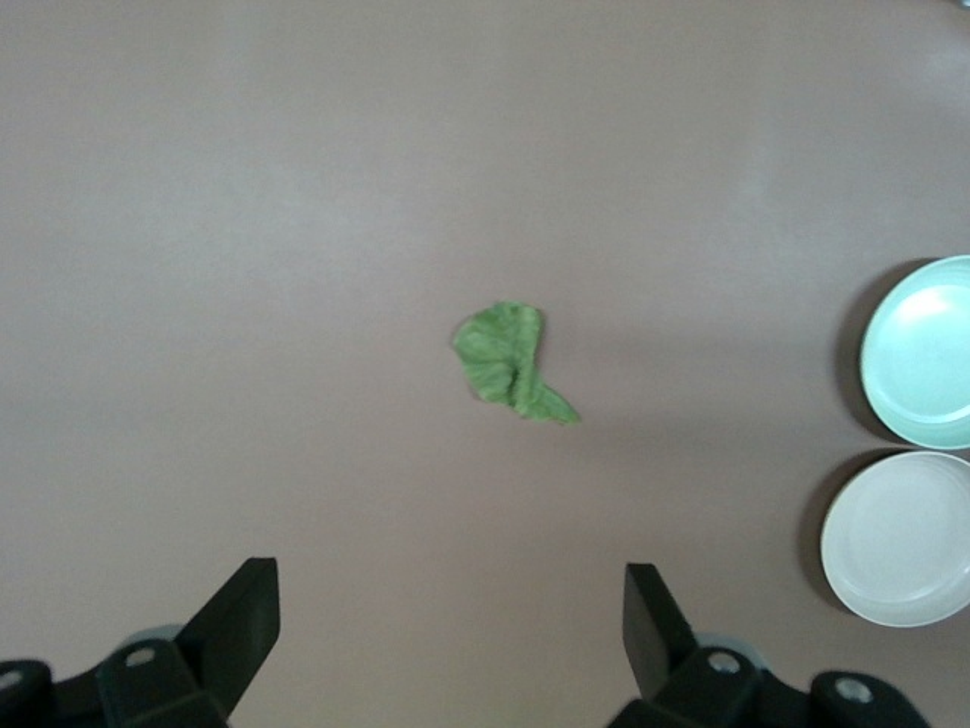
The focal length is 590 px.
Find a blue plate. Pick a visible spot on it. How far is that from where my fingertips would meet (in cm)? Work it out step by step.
Where the fingertips would meet: pixel (452, 592), depth ≈ 16.4 cm
Blue plate: pixel (914, 363), depth ≈ 60.9 cm
Ahead = object depth - fingertip depth = 60.9 - 16.4 = 44.5 cm
Right of the fingertips ≈ 45.5 cm
Down from the fingertips ≈ -7.0 cm
Total distance = √(ahead² + right² + down²) = √(44.5² + 45.5² + (-7.0)²) = 64.0 cm
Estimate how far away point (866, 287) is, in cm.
60.4
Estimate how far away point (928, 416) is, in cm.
61.7
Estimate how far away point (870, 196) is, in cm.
59.1
